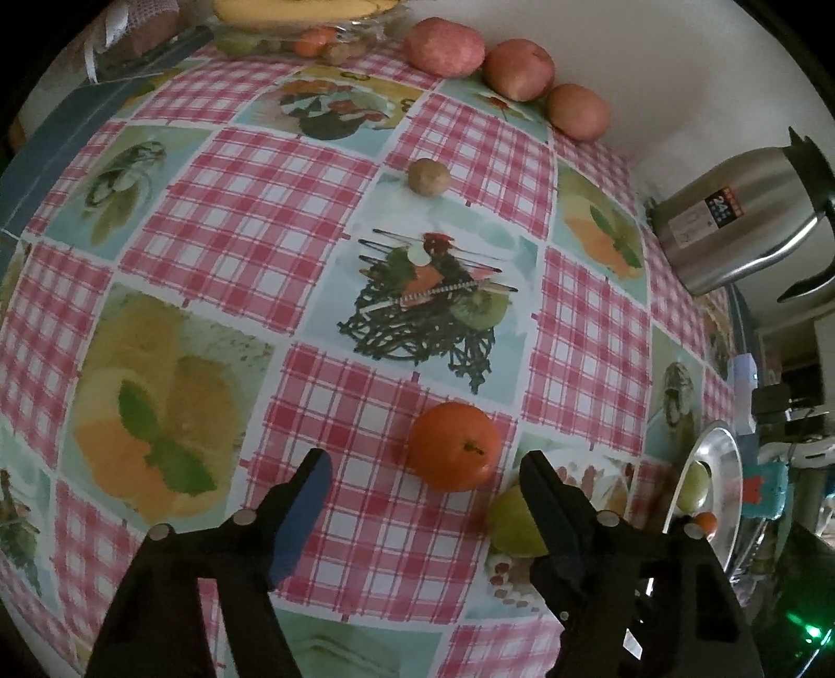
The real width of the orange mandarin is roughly 3.9 centimeters.
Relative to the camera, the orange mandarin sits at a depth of 12.5 centimeters.
